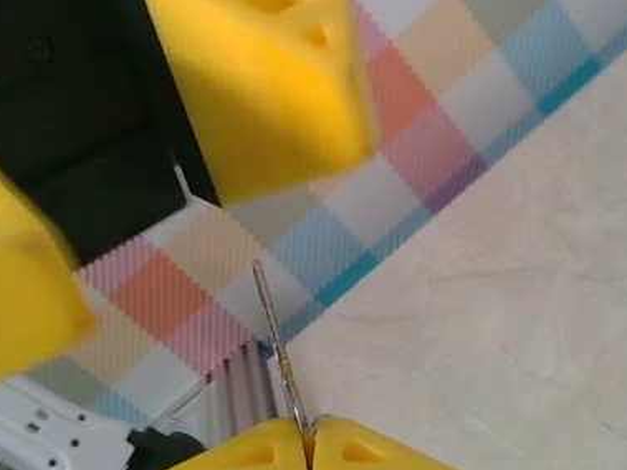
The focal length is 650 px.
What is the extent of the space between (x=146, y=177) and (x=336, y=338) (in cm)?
54.3

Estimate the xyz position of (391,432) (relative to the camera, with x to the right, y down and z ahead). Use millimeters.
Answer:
(62, 158, 529)

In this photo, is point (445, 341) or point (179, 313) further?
point (179, 313)

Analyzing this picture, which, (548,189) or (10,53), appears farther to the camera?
(548,189)

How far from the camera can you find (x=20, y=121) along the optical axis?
0.449 feet

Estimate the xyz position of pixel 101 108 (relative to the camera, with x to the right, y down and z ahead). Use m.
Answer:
(-0.049, -0.029, 0.147)

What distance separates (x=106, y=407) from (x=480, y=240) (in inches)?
19.75

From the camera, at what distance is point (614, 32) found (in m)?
0.756

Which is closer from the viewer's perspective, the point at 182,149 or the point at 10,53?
the point at 10,53

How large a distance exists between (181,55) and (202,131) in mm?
19

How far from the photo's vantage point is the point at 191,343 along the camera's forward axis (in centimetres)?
80.0

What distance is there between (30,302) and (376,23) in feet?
2.233

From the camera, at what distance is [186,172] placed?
6.44 inches

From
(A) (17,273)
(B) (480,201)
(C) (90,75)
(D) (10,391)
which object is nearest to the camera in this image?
(A) (17,273)

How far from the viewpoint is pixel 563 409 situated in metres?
0.434

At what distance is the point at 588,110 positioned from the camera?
66.0 cm

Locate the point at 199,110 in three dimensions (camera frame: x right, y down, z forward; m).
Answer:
(-0.024, -0.027, 0.138)

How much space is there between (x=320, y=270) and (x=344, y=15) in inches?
27.41

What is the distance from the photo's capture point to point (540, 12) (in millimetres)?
730

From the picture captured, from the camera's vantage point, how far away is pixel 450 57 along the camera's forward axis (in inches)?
28.71

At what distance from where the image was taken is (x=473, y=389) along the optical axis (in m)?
0.501

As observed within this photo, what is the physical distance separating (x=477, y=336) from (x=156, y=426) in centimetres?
45.5

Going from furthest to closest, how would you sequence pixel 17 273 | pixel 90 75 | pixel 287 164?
pixel 90 75 > pixel 287 164 > pixel 17 273
